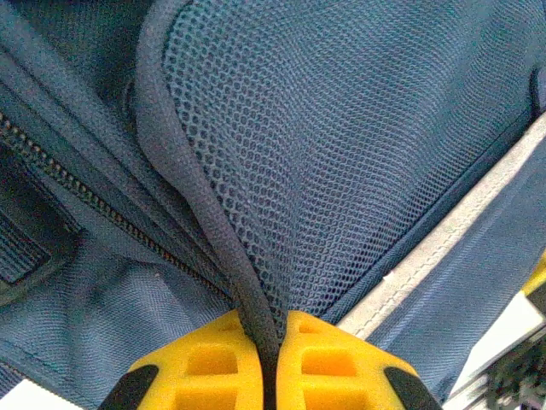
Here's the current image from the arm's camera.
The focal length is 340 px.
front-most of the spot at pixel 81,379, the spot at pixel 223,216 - the spot at pixel 223,216
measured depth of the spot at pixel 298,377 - 61 mm
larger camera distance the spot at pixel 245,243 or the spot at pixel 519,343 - the spot at pixel 519,343
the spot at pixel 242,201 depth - 70 mm
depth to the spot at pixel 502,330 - 356 mm
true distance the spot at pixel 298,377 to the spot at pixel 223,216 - 34 mm
